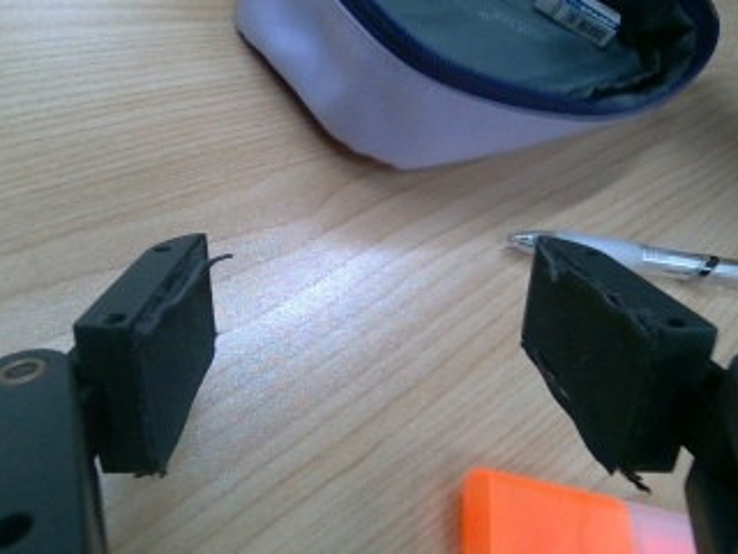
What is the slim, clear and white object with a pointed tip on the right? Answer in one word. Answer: Pen
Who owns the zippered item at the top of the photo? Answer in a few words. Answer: Can't tell from the photo.
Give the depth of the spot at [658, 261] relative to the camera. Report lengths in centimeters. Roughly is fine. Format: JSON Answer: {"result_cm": 20}
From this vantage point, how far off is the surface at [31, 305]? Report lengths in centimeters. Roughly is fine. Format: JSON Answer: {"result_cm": 11}
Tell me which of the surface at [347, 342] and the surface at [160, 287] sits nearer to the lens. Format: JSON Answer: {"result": "surface at [160, 287]"}
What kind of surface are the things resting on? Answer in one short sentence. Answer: They are resting on a light wood-grain surface.
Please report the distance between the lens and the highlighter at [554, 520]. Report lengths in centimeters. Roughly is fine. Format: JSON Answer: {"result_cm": 12}
